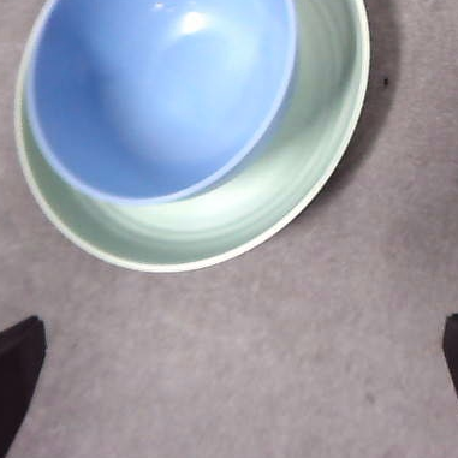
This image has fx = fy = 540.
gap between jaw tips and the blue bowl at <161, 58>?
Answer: 224 millimeters
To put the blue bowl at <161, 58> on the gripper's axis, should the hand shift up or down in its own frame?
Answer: up
